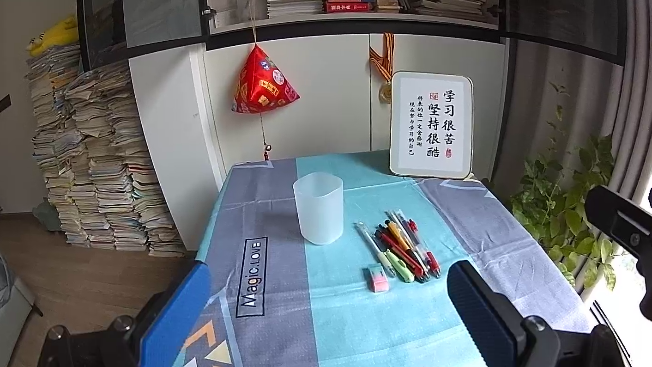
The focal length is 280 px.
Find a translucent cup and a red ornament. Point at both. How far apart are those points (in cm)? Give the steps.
Translucent cup: pixel (320, 202), depth: about 40.8 cm
Red ornament: pixel (263, 89), depth: about 69.8 cm
Offset in the image plane: about 31.7 cm
Depth offset = 69.8 - 40.8 = 29.0 cm
Straight-line distance = sqrt(offset in the image plane^2 + depth offset^2) = sqrt(31.7^2 + 29.0^2) = 43.0 cm
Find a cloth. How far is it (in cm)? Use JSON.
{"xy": [291, 354], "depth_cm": 28.1}
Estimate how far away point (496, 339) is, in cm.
6.7
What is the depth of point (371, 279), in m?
0.379
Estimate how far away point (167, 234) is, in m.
1.073
